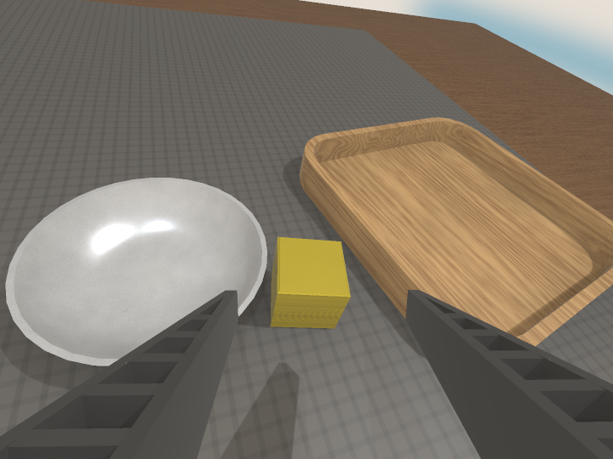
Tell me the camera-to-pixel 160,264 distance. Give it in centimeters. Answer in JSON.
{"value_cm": 20.6}
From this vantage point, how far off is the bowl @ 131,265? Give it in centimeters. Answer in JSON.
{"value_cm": 20.2}
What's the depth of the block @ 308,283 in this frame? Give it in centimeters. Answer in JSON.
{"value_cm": 17.3}
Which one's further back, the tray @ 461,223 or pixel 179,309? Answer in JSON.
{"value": "tray @ 461,223"}
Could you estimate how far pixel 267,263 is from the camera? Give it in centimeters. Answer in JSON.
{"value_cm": 22.6}
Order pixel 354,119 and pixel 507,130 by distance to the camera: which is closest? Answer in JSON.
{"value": "pixel 354,119"}
